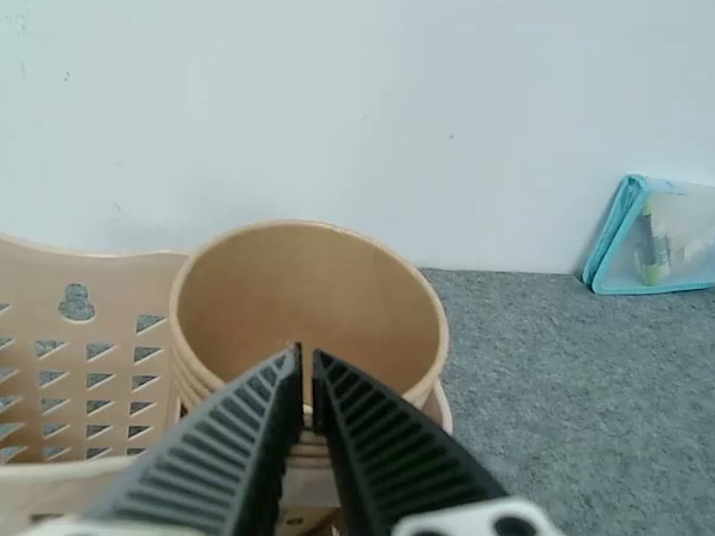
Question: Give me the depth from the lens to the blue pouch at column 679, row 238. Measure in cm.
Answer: 61.6cm

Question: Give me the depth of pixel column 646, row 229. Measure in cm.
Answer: 59.3cm

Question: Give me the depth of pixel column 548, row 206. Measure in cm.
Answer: 56.4cm

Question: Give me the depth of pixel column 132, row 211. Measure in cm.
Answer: 46.9cm

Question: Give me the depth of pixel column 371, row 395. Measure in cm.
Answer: 10.9cm

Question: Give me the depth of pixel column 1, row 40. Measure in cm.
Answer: 36.3cm

